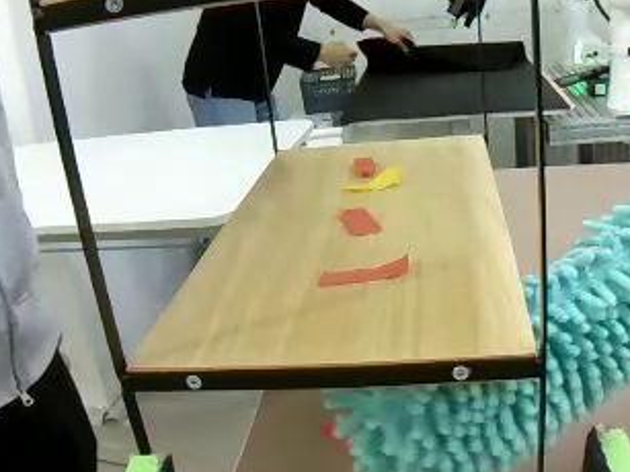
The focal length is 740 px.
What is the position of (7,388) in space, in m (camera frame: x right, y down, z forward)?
(-0.255, 0.125, 0.569)

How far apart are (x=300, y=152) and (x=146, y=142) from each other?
0.985 meters

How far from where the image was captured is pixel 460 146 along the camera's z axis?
2.096 ft

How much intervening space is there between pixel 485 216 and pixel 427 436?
0.557 ft

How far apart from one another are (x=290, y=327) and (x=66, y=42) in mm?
1837

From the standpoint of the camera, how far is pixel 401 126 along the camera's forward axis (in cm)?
181.4

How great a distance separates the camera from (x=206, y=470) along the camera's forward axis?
5.849ft

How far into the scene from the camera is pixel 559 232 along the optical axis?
0.838 metres

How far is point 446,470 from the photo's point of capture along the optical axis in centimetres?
37.6

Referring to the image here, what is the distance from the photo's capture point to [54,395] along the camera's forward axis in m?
0.668

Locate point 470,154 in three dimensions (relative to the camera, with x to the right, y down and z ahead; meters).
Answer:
(0.132, -0.070, 0.618)

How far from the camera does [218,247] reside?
1.632 feet

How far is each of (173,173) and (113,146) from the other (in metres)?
0.358

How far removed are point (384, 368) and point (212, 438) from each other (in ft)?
5.541

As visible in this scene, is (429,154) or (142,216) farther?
(142,216)

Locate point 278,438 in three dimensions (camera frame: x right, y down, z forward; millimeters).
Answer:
(-29, 154, 551)

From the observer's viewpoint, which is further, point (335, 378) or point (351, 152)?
point (351, 152)

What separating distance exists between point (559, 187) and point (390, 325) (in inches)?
26.76

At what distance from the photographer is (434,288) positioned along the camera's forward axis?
39.8 cm

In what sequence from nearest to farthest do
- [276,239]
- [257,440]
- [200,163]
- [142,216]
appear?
[276,239], [257,440], [142,216], [200,163]

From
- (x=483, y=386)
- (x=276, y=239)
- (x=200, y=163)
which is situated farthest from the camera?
(x=200, y=163)

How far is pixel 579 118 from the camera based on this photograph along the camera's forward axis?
190.2 centimetres
